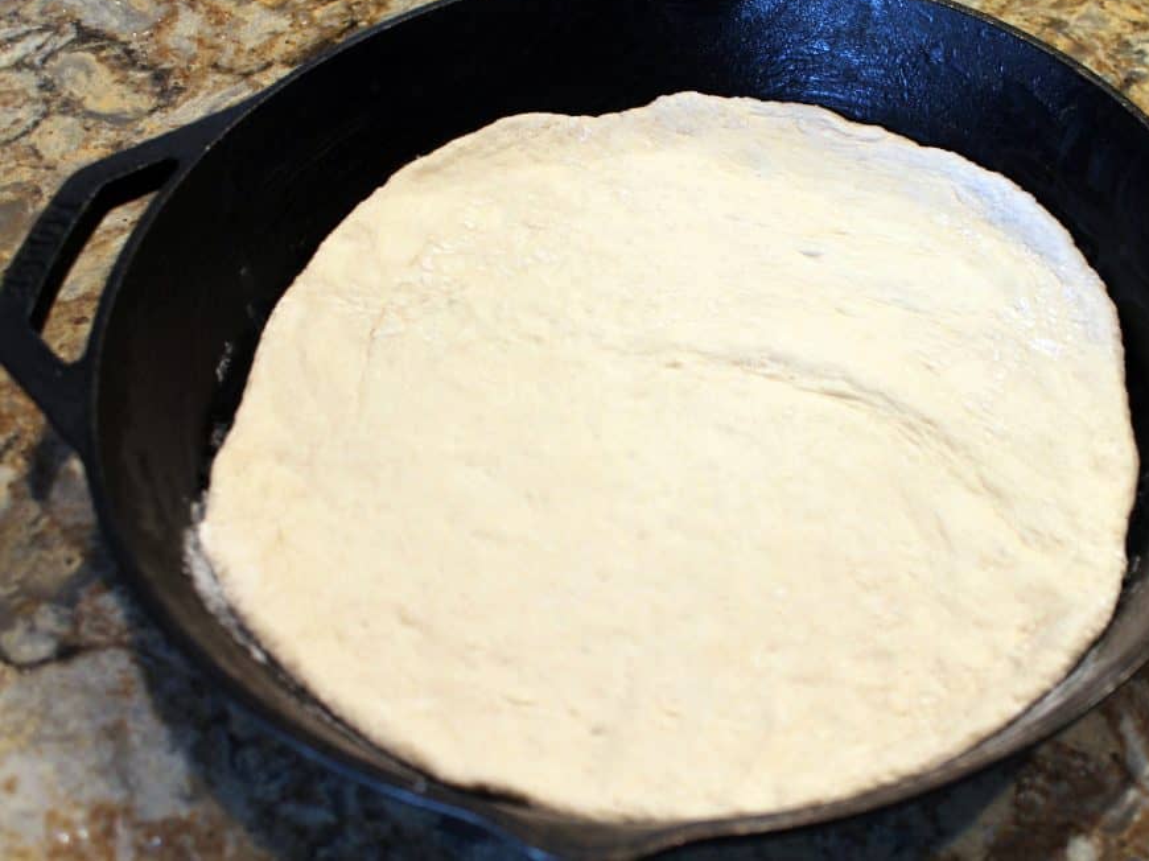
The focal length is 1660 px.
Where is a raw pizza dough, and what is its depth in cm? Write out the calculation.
Position in the image: (680, 458)
Endpoints: (208, 499), (1127, 424)
Size in pixels = √((1127 − 208)² + (499 − 424)²) = 922 px
Physical size ≈ 26.0 cm
Depth = focal length × physical size ÷ size in pixels = 1660 × 26.0 ÷ 922 = 46.8 cm
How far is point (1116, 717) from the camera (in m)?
0.45
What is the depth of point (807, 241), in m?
0.53
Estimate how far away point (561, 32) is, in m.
0.56
